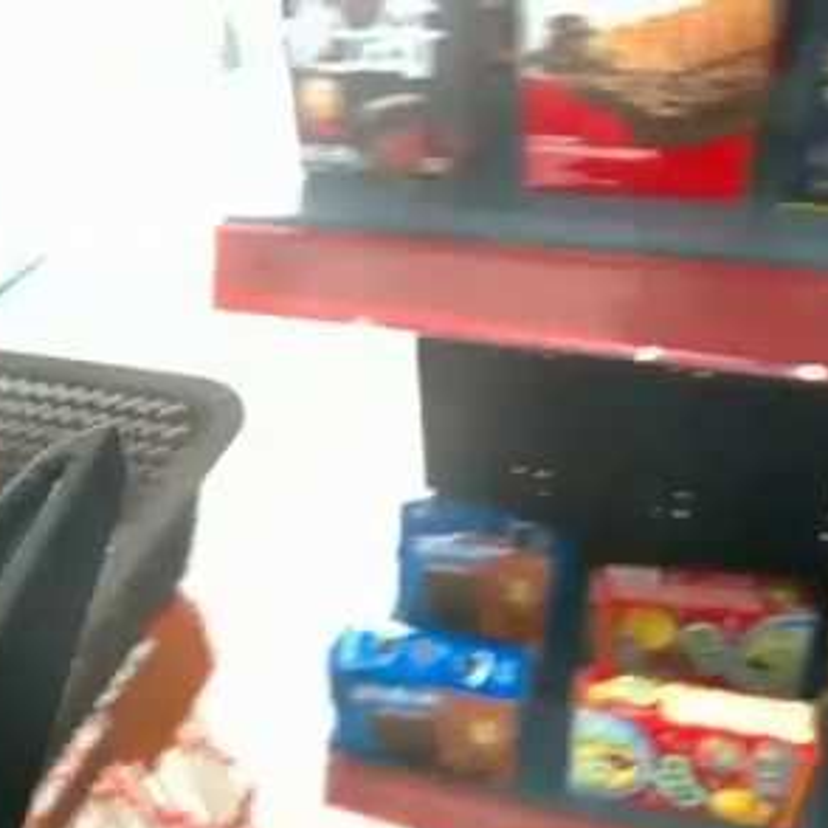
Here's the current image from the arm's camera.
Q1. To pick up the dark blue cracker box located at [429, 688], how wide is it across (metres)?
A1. I'd estimate 0.126 m.

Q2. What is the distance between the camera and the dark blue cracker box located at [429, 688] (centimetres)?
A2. I'd say 59.8 cm.

